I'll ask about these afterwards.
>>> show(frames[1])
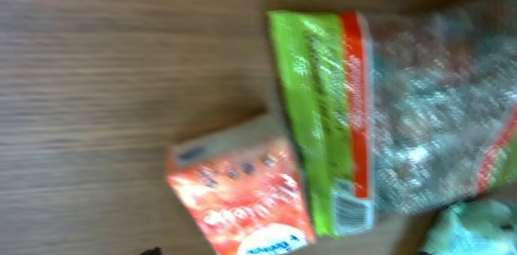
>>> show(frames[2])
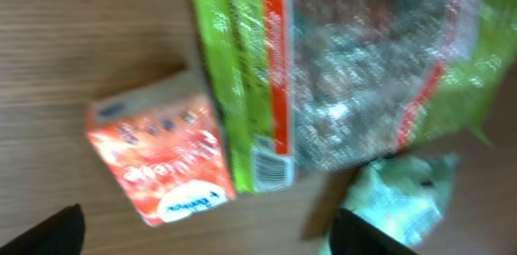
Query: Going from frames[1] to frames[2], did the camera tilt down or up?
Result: down
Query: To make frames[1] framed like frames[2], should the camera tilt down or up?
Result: down
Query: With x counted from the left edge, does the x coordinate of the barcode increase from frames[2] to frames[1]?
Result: yes
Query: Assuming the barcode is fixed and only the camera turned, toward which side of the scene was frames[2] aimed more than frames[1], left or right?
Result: right
